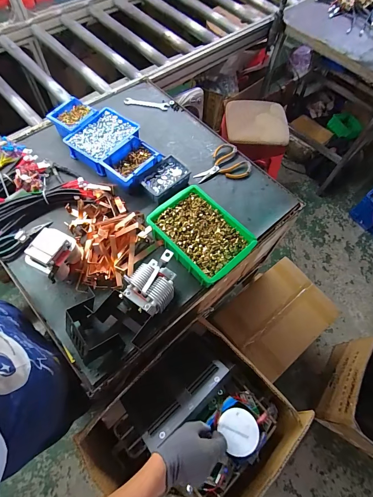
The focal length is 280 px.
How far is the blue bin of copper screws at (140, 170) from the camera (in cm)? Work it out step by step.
Endpoints: (146, 143), (111, 182)
Real span ≈ 15.9 cm
Span in the image = sqrt((146 - 111)^2 + (182 - 143)^2) = 52 px
Distance = focal length * real span / span in the image = 280 * 15.9 / 52 = 85.6 cm
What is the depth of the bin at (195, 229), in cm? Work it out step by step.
Endpoints: (167, 200), (234, 267)
Real span ≈ 25.6 cm
Span in the image = sqrt((234 - 167)^2 + (267 - 200)^2) = 95 px
Distance = focal length * real span / span in the image = 280 * 25.6 / 95 = 75.5 cm
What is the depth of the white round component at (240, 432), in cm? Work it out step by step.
Endpoints: (237, 407), (237, 458)
Real span ≈ 10.7 cm
Span in the image = 458 - 407 = 51 px
Distance = focal length * real span / span in the image = 280 * 10.7 / 51 = 58.7 cm
